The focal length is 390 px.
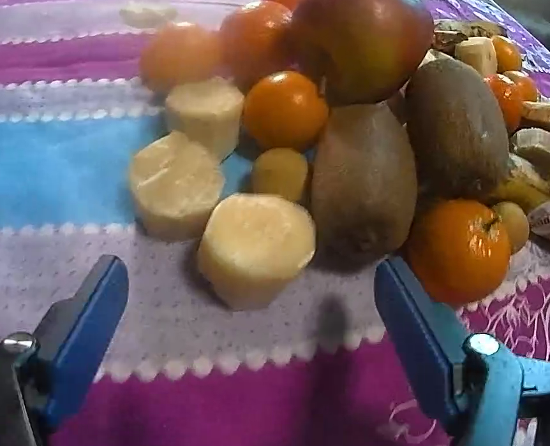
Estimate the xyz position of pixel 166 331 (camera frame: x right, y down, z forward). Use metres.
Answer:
(-0.032, 0.033, 0.112)

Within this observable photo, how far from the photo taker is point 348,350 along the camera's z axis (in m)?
0.120

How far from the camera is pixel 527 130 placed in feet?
0.560

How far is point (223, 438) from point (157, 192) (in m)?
0.077

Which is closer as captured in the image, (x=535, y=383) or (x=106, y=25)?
(x=535, y=383)

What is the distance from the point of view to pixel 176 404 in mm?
100

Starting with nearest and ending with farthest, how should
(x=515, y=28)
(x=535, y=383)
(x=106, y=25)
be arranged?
(x=535, y=383) < (x=106, y=25) < (x=515, y=28)

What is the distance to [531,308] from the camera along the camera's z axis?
0.459ft

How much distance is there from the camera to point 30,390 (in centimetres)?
6.3

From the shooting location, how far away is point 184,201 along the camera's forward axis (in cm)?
11.9

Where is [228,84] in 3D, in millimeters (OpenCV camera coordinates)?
(-19, -56, 152)

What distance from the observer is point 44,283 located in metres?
0.109

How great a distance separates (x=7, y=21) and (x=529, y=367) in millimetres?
293

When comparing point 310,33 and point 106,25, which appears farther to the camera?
point 106,25

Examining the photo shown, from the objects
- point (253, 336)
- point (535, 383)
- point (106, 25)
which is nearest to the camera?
point (535, 383)

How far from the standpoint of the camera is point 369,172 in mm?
118

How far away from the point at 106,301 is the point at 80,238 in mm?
36

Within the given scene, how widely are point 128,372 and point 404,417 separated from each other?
3.36 inches

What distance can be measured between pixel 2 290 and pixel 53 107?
8.7 centimetres

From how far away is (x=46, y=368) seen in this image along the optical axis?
0.218ft

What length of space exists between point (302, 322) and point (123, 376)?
5.7 centimetres

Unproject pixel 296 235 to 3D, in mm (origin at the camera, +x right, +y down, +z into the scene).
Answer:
(6, 4, 113)

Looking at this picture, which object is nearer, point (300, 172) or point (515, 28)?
point (300, 172)
